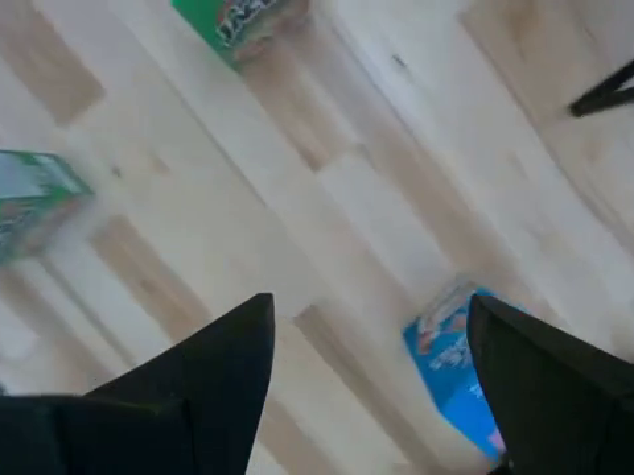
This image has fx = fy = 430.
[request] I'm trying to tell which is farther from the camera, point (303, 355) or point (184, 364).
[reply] Point (303, 355).
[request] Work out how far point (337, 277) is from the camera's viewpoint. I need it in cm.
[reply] 33.9 cm.
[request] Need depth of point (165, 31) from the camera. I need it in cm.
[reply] 31.5 cm.
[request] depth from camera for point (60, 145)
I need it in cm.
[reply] 32.8 cm.
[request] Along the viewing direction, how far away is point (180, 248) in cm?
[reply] 33.8 cm.
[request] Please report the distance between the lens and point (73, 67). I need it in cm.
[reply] 31.9 cm.
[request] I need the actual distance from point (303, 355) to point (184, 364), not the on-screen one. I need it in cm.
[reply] 29.0 cm.
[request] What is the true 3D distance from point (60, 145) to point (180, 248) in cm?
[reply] 11.7 cm.
